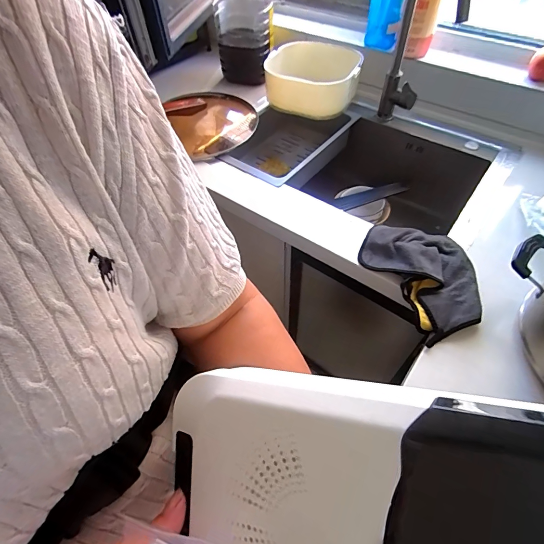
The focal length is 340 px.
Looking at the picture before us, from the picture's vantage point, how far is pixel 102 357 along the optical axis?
0.174 m

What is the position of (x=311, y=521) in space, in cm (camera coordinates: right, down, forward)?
(2.0, 13.0, 17.6)

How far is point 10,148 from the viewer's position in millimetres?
147

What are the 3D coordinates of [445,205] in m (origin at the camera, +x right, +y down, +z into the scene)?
(0.476, -0.183, 0.931)

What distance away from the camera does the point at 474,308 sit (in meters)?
0.557

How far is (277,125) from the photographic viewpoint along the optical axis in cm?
107.3

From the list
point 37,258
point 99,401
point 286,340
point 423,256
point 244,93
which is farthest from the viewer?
point 244,93

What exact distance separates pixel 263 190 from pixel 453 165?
1.681 ft

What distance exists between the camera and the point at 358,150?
1.010 metres

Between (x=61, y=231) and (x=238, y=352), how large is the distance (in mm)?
161

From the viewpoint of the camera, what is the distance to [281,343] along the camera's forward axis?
283mm

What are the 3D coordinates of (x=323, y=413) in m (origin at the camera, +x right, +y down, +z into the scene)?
(0.027, 0.075, 0.180)

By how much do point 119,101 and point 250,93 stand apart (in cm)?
96.7

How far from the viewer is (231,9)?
1.013 meters

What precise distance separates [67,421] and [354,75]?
101.4 cm

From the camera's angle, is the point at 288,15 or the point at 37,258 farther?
the point at 288,15

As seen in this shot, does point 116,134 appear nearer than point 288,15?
Yes

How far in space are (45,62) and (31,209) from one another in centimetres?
6.7

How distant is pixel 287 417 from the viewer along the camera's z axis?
188 millimetres

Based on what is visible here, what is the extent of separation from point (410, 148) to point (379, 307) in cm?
48.4

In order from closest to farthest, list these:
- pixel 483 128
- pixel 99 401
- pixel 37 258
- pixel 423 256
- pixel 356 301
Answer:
pixel 37 258, pixel 99 401, pixel 423 256, pixel 356 301, pixel 483 128

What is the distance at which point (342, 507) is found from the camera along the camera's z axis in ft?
0.554

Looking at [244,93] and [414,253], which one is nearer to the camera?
[414,253]
